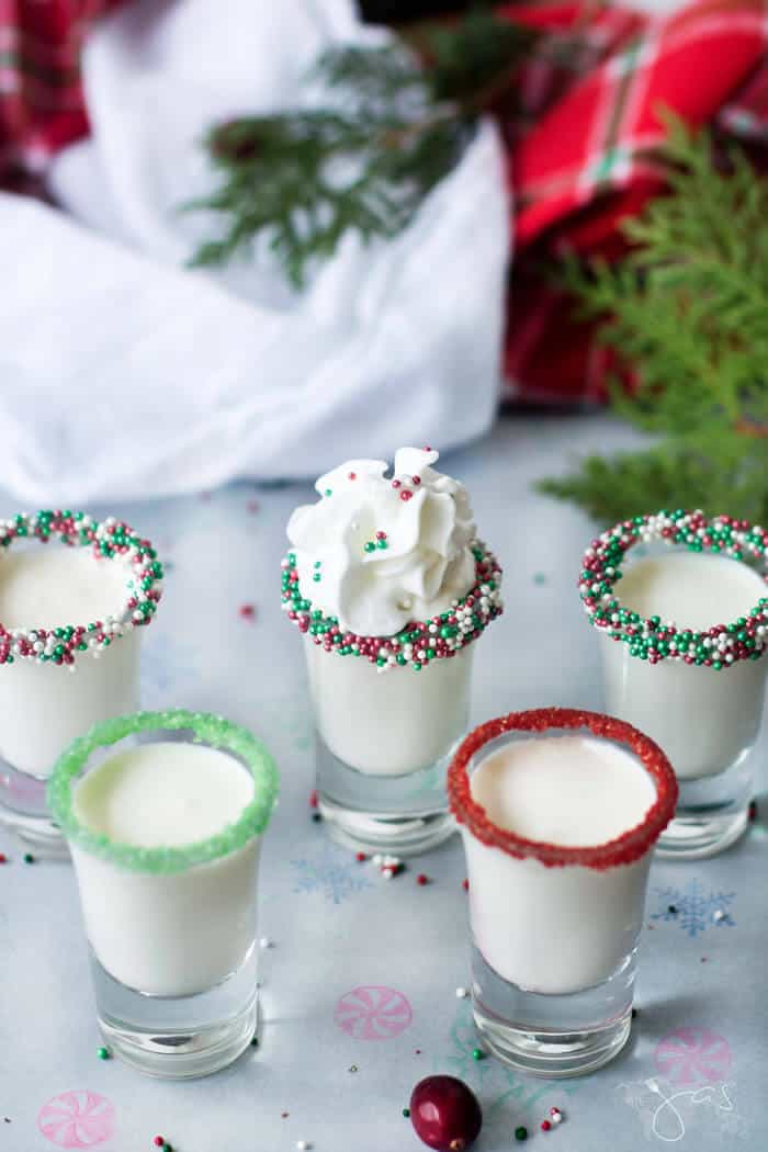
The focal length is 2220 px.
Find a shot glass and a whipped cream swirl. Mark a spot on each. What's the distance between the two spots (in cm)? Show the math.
Shot glass: at (169, 885), depth ≈ 45.6 cm
Whipped cream swirl: at (385, 543), depth ≈ 50.5 cm
Offset in the image plane ≈ 8.4 cm
Depth offset = 50.5 − 45.6 = 4.9 cm
Distance = √(offset in the image plane² + depth offset²) = √(8.4² + 4.9²) = 9.7 cm
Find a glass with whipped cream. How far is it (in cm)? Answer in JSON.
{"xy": [390, 642], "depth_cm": 50.7}
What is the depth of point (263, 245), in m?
0.73
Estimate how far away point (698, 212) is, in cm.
69.3
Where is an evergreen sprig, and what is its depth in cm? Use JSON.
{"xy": [357, 145], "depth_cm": 74.2}
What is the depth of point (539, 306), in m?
0.74
